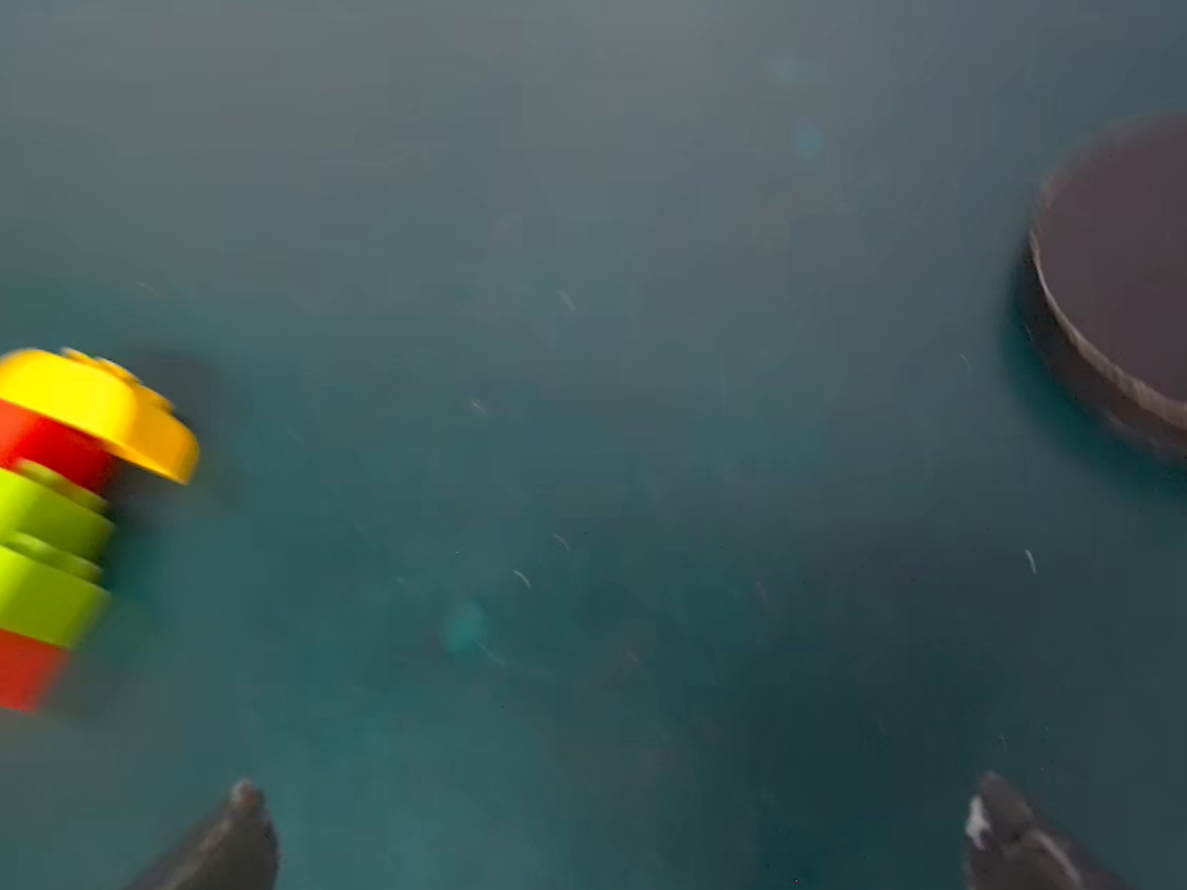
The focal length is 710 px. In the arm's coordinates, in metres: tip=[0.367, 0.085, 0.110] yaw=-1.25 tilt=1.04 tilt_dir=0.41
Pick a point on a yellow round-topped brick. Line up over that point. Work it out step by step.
Yellow round-topped brick: pixel (68, 386)
Spot straight below the gripper: (655, 874)
Error right in the picture ~ -0.189 m
Error up in the picture ~ 0.128 m
Picture right, in the arm's axes = (cos(yaw), sin(yaw)) = (cos(-1.25), sin(-1.25)) = (0.315, -0.949)
Picture up, in the arm's axes = (-sin(yaw), cos(yaw)) = (0.949, 0.315)
Move = error right * picture right + error up * picture up = -0.189 * (0.315, -0.949) + 0.128 * (0.949, 0.315) = (0.062, 0.220) m
New position = tip + move = (0.367, 0.085) + (0.062, 0.220) = (0.429, 0.305) m
Length of the move = sqrt(0.062**2 + 0.220**2) = 0.229 m
Already lined up (within 0.02 m)? 0.229 >= 0.02, so no
